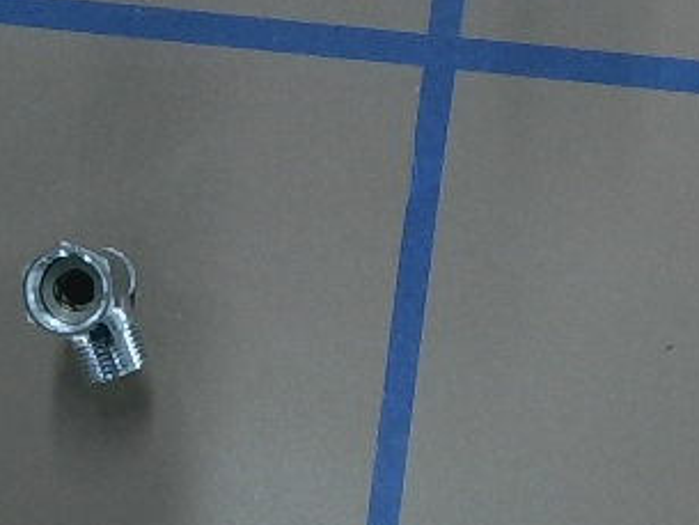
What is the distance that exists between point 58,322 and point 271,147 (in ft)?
0.311

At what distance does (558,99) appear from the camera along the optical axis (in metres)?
0.337

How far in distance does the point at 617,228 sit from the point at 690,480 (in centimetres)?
8.3

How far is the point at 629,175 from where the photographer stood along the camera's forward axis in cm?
33.9

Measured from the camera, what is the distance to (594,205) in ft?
1.111

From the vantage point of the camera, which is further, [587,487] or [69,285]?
[587,487]

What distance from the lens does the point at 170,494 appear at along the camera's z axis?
33.7 cm

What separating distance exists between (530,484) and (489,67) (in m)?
0.132

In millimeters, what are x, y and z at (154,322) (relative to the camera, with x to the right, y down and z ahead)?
(-62, 19, 334)

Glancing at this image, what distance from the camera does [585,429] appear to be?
342 mm

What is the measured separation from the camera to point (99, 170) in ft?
1.085

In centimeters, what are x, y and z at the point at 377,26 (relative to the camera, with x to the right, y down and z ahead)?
(0.8, -7.3, 33.3)

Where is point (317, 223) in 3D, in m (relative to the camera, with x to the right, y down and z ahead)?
(-0.010, -0.012, 0.335)

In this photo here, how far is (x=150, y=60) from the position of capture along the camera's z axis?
12.99 inches

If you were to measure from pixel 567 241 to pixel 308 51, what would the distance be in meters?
0.100

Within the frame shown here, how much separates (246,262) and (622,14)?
0.454ft

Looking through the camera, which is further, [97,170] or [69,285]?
[97,170]

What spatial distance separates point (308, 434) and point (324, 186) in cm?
7.9

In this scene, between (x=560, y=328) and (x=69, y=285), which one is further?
(x=560, y=328)

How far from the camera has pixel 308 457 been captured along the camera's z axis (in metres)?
0.338

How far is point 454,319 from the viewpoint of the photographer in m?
0.338
